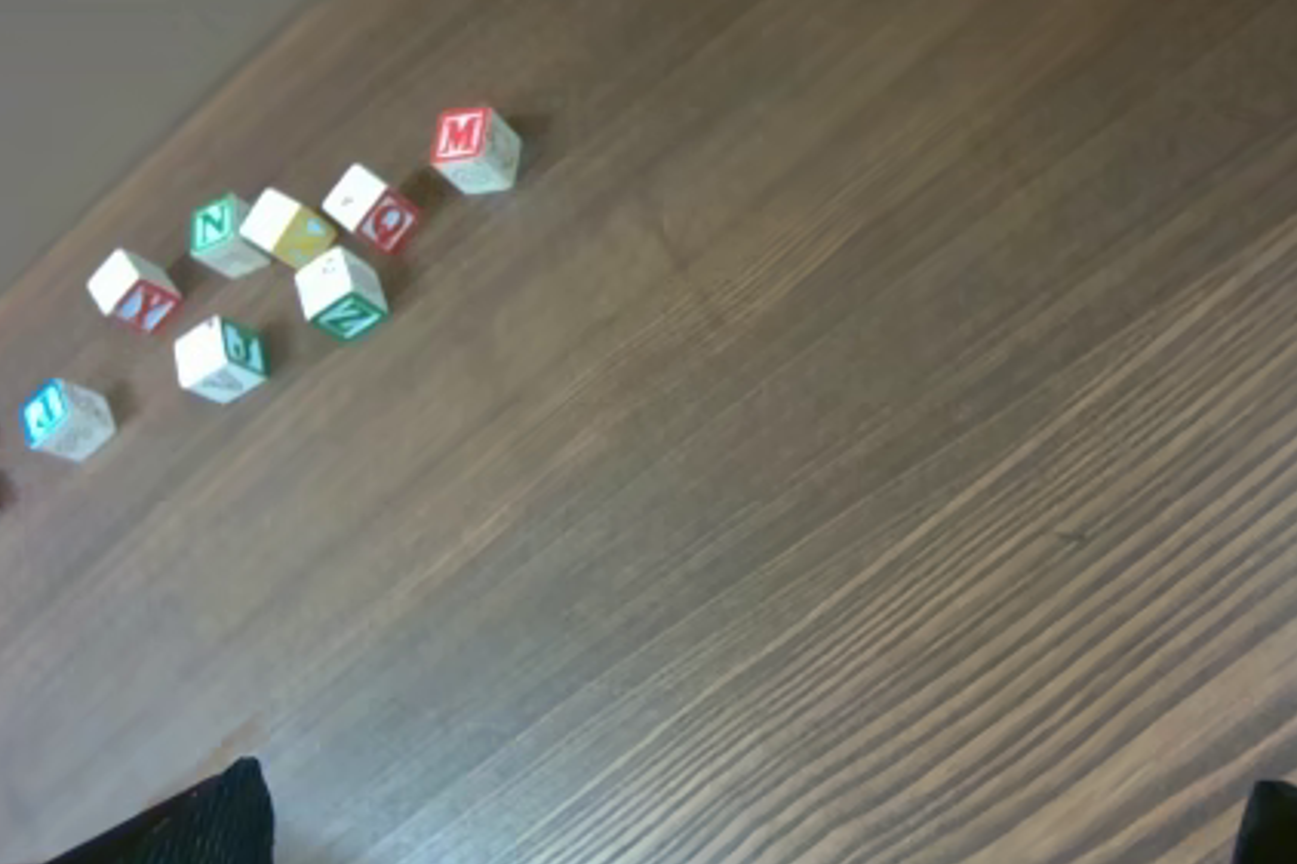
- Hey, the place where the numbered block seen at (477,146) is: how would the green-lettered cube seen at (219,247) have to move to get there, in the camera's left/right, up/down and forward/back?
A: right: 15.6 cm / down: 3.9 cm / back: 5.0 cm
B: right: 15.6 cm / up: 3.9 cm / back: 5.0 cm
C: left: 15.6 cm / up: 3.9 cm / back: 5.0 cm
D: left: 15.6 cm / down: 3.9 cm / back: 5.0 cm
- B
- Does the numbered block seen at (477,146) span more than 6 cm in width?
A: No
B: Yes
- A
